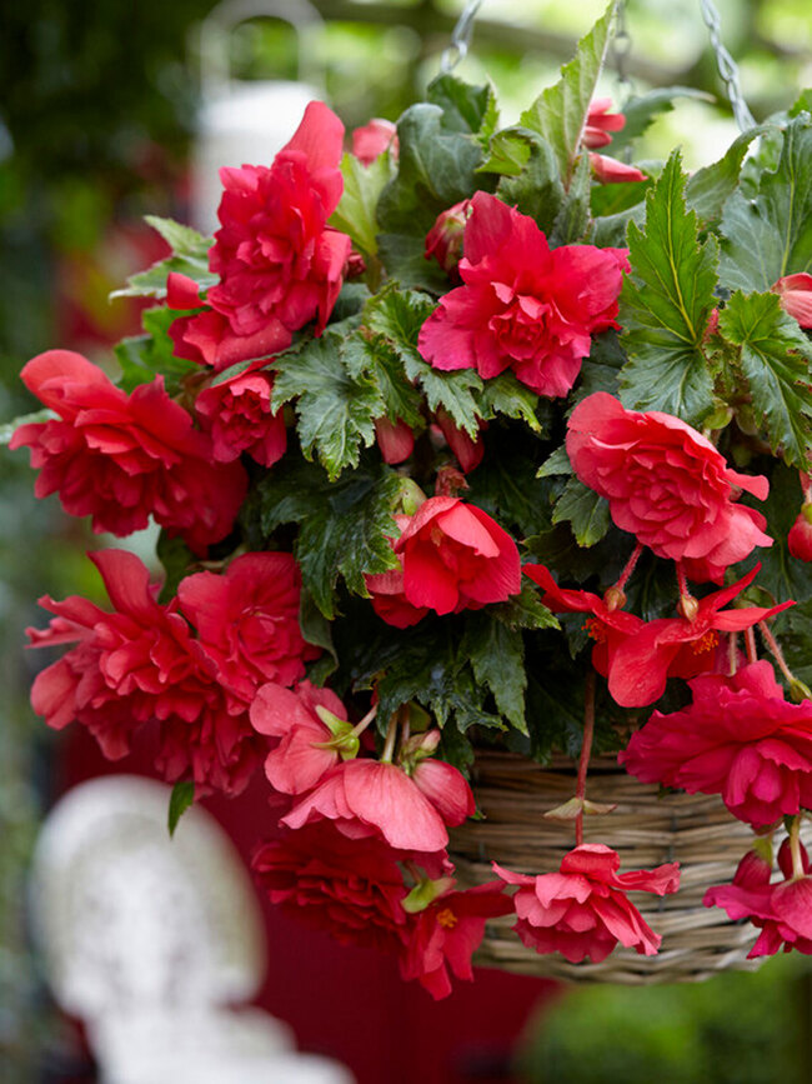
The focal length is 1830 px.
- Give me the depth of the wicker basket at pixel 636,848. Reply in plain English.
- The depth is 1.020 m.
- How far is the wicker basket at pixel 636,848 away from the serrated green leaf at pixel 668,304? Reply in plain English.
- That's roughly 0.304 m.
- Depth of the red begonia flower at pixel 126,455 from the viewer? Reply in plain English.
- Maybe 0.994 m.
